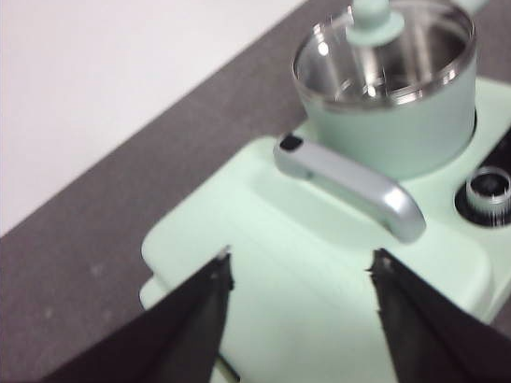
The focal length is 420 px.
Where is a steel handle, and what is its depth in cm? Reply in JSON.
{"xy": [356, 185], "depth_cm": 29.3}
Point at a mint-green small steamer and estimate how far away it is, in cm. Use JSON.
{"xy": [393, 120], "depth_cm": 32.6}
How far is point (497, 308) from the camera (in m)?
0.29
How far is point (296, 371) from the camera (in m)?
0.26
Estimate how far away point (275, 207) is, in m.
0.35
